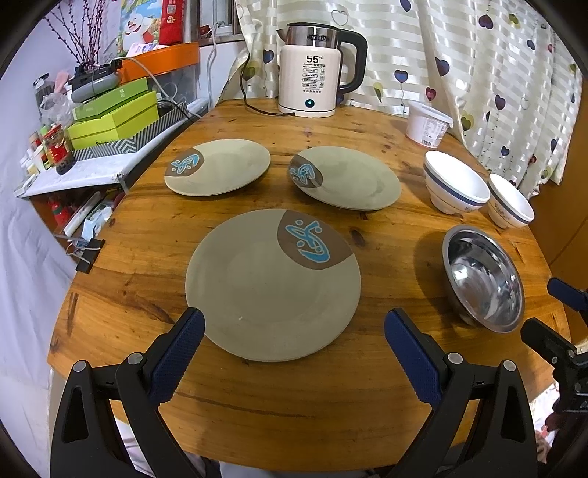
1. Estimate the camera's range to the spot at (296,163). Tell me briefly.
11.3 inches, roughly.
2. In this picture, how far from the camera is the spot at (253,56)? Tell me briefly.
I'd estimate 19.3 inches.
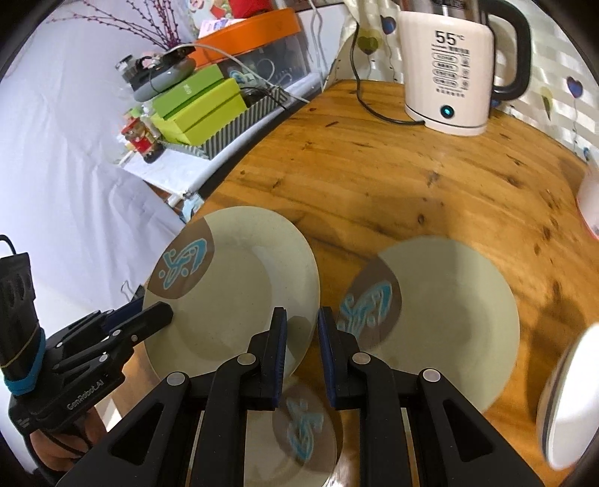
3. Estimate the camera's range to the spot at (387,350). Tell me briefly.
5.8 inches, roughly.
4. In this picture, how far from the camera is the spot at (429,195)? Tell me briefly.
I'd estimate 8.2 inches.
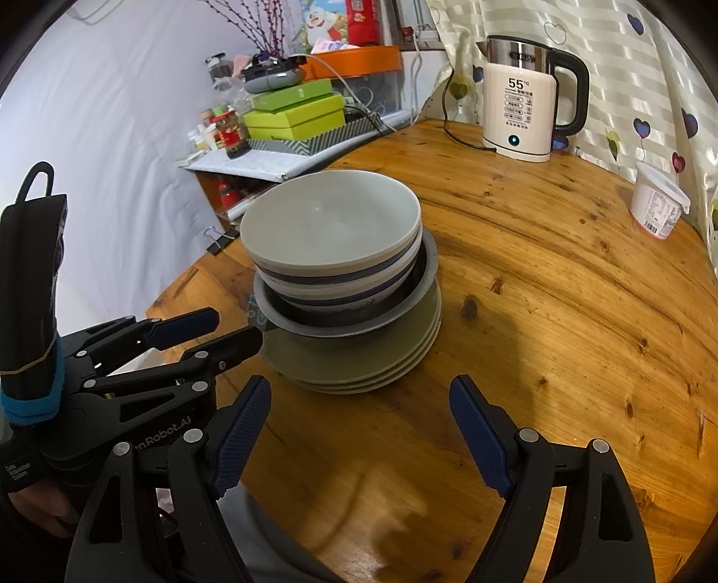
5. Estimate the camera's range to the spot at (469,299). Tell me briefly.
8.8 inches, roughly.
6. In this picture, how far from the camera is the spot at (319,93)? Tell me briefly.
I'd estimate 18.5 inches.
